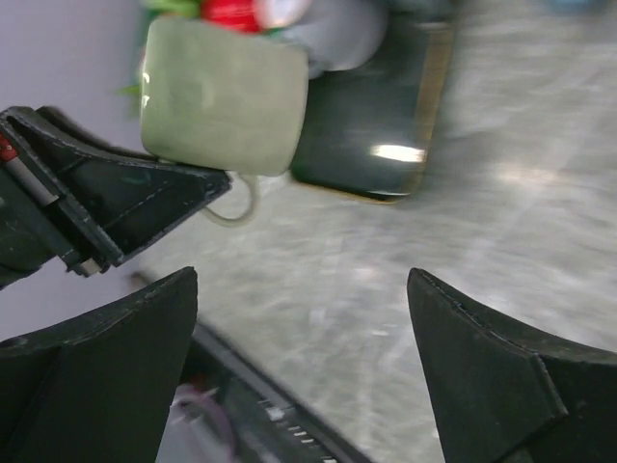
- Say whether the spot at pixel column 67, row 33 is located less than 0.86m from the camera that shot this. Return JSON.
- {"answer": true}
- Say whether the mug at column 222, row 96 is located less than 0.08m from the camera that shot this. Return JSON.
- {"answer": false}
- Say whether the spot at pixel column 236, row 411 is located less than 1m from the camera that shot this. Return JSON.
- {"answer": true}
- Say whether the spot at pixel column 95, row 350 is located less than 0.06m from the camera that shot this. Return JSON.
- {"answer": false}
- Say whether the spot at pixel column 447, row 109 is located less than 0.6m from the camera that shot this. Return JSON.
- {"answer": true}
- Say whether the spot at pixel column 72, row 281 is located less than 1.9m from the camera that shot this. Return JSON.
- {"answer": true}
